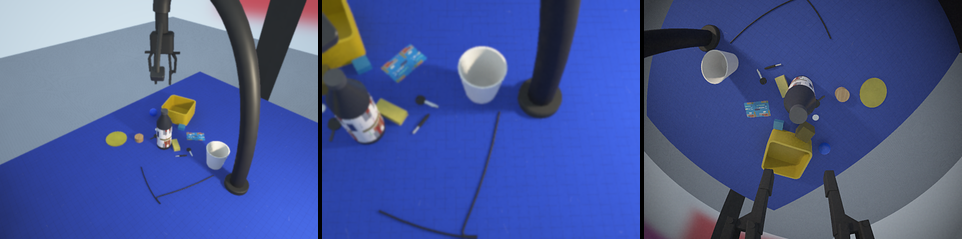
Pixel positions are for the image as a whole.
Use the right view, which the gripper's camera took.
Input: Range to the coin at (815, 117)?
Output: Approximately 44.7 cm.
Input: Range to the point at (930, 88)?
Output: Approximately 37.8 cm.
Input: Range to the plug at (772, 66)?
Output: Approximately 37.0 cm.
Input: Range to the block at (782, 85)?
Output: Approximately 38.8 cm.
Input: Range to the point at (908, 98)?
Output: Approximately 40.5 cm.
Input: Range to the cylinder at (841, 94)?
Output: Approximately 38.9 cm.
